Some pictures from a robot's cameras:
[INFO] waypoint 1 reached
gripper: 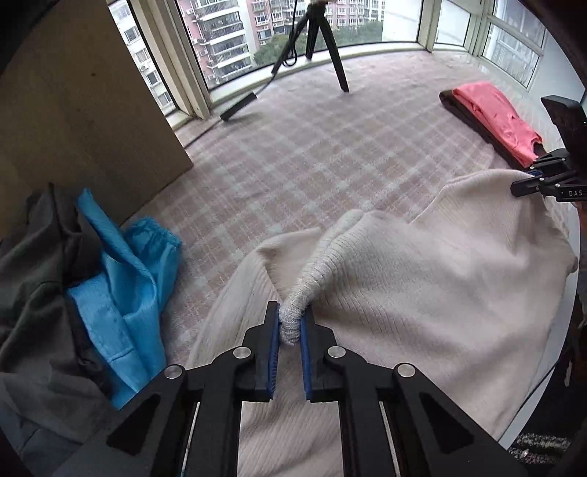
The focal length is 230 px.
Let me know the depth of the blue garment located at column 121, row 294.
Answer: 6.3 in
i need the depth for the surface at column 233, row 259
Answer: 8.6 in
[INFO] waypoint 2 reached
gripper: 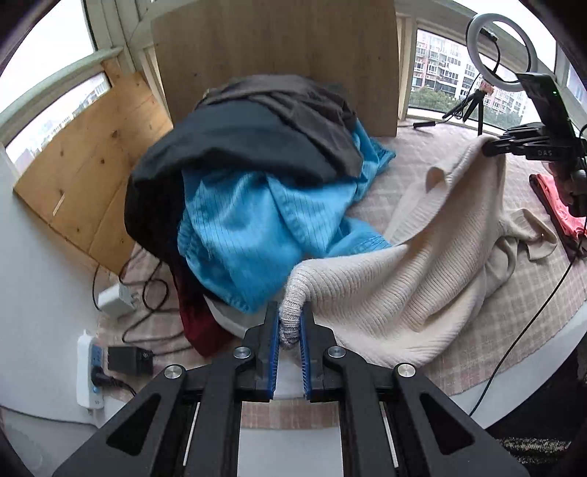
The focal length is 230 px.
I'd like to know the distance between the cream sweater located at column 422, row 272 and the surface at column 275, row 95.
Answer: 9.9 in
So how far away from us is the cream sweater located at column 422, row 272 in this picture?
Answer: 5.5 in
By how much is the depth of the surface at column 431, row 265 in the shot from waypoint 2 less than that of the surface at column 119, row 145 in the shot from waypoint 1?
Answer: 2.2 in
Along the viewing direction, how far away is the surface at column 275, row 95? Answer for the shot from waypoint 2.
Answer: 9.2 in
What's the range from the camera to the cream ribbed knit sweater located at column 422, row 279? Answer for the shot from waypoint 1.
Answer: 5.6 in
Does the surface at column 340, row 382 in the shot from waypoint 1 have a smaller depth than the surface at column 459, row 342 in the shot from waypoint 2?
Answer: Yes
